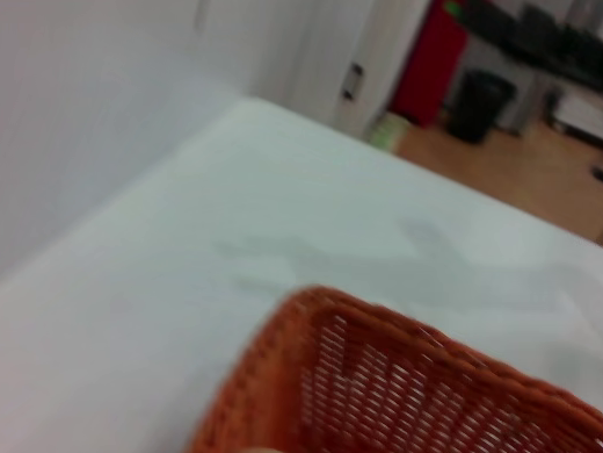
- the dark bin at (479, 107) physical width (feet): 0.6
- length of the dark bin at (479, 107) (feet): 0.9
